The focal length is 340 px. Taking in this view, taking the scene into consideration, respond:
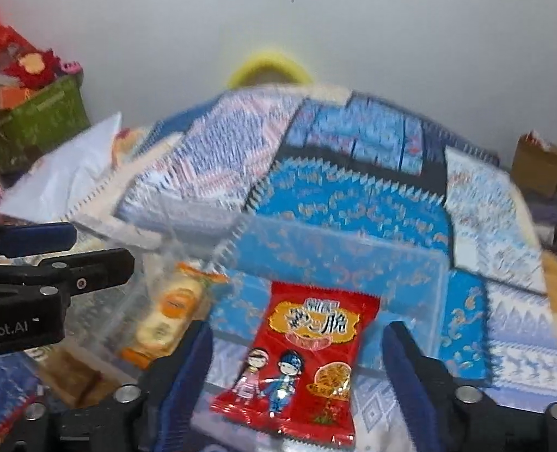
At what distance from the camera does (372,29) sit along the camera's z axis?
41.13 inches

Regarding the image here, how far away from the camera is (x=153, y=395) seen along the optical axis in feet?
0.243

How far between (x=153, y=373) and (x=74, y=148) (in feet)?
3.188

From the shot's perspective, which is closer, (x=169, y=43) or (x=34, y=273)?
(x=34, y=273)

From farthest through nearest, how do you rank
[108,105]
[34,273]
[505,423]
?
[108,105] > [34,273] > [505,423]

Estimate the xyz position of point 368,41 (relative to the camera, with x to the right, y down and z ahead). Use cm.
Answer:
(32.2, -68.6, 107.9)

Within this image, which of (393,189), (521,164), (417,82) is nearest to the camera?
(393,189)

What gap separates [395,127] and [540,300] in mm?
325

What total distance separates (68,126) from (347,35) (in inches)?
51.80

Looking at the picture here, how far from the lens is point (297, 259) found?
0.313 metres

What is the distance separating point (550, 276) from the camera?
0.893 feet

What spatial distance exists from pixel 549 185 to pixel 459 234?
98.4 centimetres

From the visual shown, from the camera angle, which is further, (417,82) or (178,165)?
(417,82)

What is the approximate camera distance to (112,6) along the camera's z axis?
1122mm

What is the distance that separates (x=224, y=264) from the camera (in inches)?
12.72

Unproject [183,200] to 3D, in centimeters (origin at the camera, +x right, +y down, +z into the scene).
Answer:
(-12.0, -3.3, 41.5)

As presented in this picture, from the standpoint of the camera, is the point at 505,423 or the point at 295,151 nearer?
the point at 505,423

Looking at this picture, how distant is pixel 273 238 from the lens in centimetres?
33.7

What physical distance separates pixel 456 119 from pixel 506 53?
36.2 centimetres

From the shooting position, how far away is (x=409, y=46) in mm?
1048

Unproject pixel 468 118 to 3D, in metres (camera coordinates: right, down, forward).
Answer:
(0.760, -0.450, 1.161)

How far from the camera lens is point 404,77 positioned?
1133 mm

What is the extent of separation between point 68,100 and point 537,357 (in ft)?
6.021
